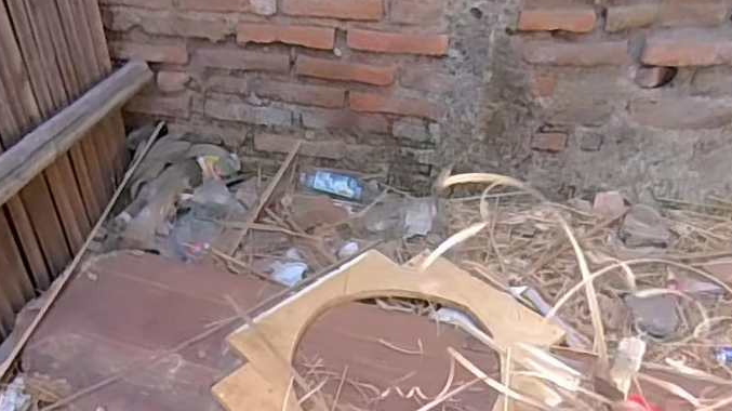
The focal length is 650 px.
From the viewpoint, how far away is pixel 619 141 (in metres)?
1.36

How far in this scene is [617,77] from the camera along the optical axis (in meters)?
1.32

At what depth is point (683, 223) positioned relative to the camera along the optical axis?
1.37 metres

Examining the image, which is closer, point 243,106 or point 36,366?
point 36,366

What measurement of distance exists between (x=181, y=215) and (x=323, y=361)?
0.52 metres

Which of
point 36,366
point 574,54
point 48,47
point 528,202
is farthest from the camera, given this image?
point 528,202

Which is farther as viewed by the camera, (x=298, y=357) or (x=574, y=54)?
(x=574, y=54)

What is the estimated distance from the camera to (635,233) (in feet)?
4.39

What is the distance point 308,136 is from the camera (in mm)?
1463

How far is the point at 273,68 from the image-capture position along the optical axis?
1.41 meters

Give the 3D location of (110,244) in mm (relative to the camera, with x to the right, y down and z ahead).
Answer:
(-504, 78, 1264)

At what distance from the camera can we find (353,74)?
137.6 cm

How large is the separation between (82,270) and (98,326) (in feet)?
0.49

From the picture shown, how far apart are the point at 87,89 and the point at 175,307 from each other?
48.7 centimetres

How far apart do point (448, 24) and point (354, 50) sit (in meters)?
0.20

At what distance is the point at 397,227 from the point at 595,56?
50.5 centimetres

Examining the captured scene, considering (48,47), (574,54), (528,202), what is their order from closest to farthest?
(48,47) < (574,54) < (528,202)

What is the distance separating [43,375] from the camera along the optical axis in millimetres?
1010

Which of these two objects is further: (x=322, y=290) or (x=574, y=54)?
(x=574, y=54)

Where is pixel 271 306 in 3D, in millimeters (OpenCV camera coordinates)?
(-161, 173, 1103)

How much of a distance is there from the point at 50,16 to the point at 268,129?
1.643 feet

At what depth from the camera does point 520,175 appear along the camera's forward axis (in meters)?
1.42

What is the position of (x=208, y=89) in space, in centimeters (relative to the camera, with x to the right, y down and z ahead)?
(-35.5, -26.0, 146.7)
